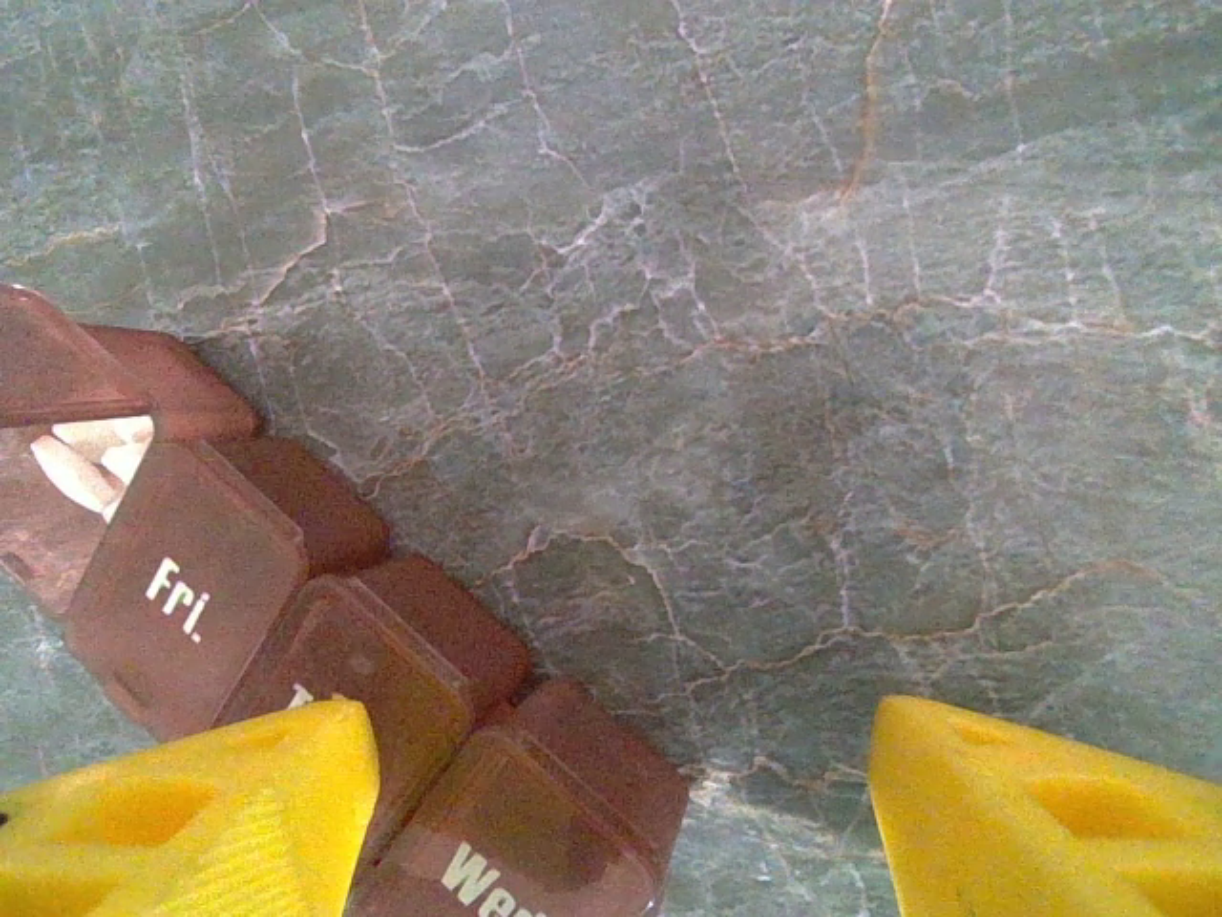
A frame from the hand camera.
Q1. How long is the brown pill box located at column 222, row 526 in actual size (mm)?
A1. 42 millimetres

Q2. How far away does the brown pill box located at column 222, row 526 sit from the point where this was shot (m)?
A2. 0.098 metres

